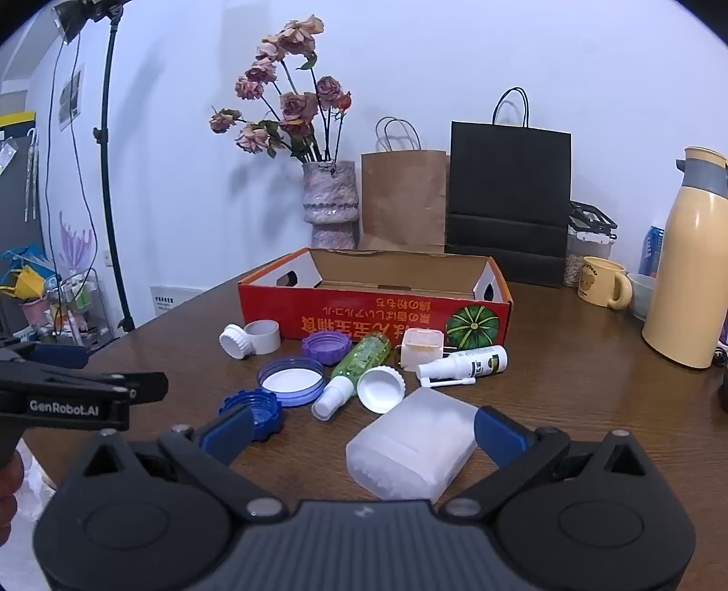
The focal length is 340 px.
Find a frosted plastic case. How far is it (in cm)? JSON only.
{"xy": [412, 450], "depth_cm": 19.7}
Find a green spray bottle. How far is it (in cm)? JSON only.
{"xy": [354, 368], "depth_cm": 31.2}
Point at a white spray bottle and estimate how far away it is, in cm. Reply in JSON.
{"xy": [464, 364], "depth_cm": 32.7}
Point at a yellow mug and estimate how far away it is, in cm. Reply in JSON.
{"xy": [600, 282], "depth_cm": 52.4}
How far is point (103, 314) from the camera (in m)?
1.489
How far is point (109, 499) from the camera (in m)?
0.045
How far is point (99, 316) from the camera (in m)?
1.488
